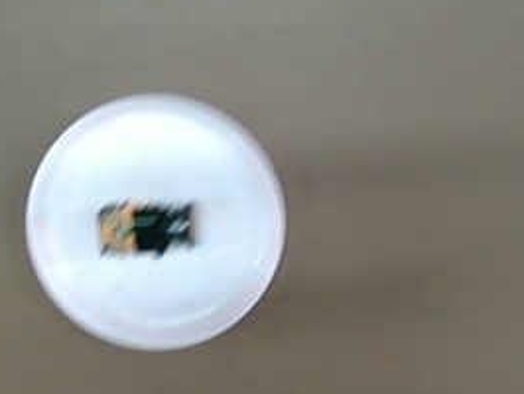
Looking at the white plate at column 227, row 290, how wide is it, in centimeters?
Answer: Close to 18.3 cm.
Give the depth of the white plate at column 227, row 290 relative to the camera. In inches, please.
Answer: It's about 22.3 in away.
